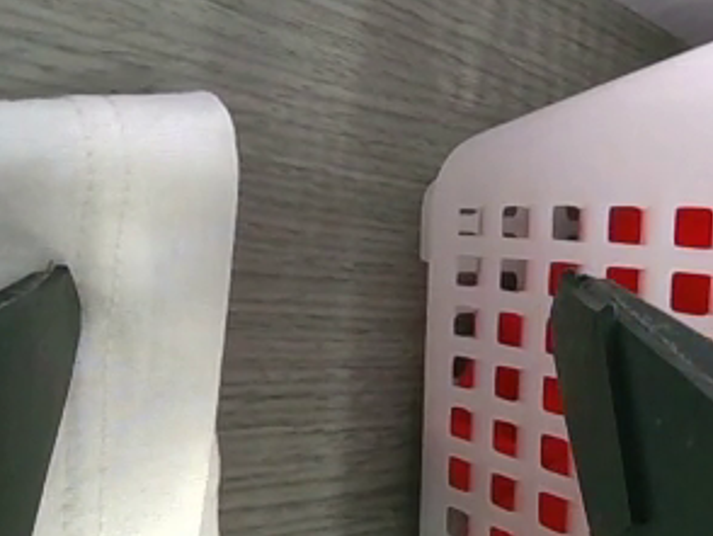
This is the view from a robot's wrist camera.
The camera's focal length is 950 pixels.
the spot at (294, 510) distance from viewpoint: 197 millimeters
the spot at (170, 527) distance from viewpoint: 168 millimeters
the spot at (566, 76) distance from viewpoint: 262 millimeters
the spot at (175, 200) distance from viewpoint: 155 millimeters
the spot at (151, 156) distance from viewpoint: 152 millimeters
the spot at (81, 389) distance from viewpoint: 155 millimeters
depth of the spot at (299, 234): 192 millimeters
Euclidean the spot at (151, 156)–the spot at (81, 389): 39 millimeters
